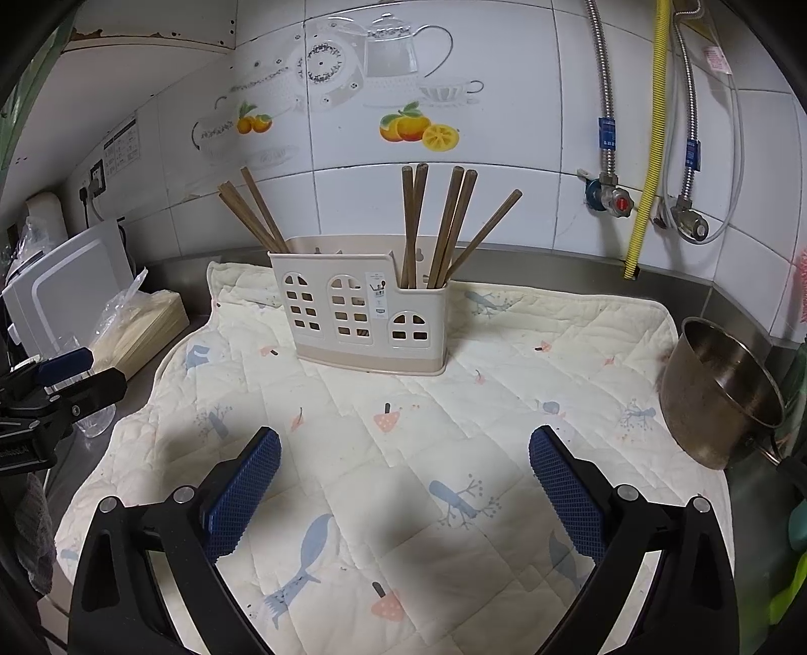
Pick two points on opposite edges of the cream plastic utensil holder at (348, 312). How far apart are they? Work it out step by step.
True size: about 15.5 cm
Edge pixels: (358, 235), (358, 369)
Size in the image = 369 - 235 = 134 px
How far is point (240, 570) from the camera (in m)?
0.166
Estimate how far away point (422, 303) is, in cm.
29.9
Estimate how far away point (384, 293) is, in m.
0.297
